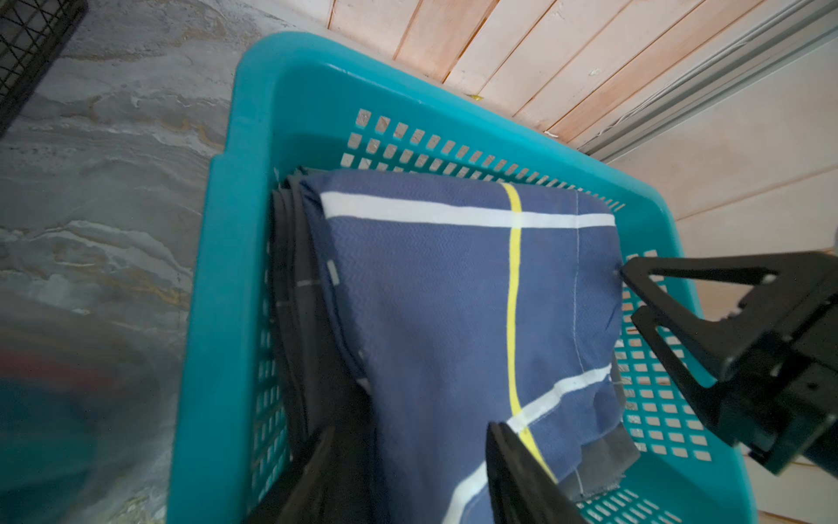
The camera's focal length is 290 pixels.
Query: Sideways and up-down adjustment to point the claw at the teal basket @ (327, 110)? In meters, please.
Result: 0.038 m left / 0.087 m up.
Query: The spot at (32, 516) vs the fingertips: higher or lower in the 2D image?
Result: Lower.
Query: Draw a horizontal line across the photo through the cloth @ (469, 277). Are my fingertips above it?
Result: No.
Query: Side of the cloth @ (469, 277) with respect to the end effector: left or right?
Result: Right.
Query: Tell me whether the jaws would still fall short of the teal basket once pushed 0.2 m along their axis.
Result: No.
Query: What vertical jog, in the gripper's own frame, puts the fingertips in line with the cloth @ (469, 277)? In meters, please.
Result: 0.020 m up.
